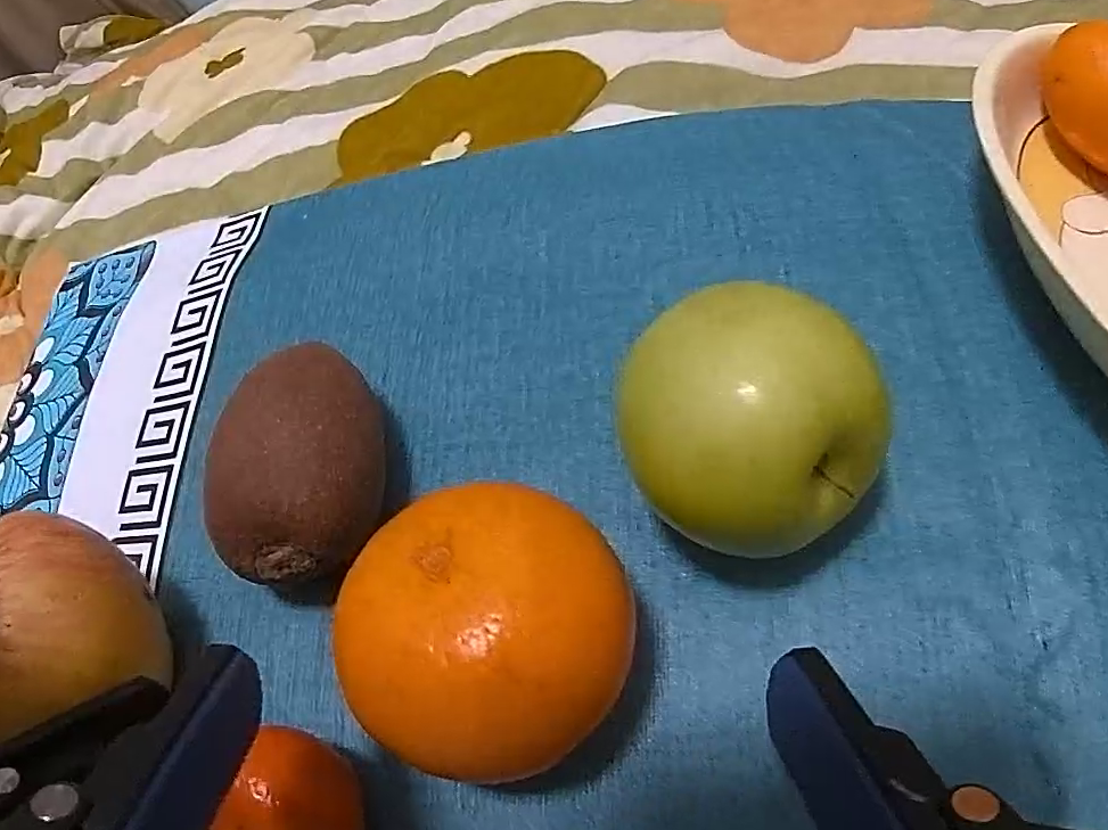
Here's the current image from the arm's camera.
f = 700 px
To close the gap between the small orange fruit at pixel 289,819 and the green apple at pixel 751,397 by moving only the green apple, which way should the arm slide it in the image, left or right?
Left
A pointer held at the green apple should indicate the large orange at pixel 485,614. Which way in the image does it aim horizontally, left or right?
Left
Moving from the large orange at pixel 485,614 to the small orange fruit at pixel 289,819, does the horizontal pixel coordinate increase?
No
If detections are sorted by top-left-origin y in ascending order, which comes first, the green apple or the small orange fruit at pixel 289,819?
The green apple
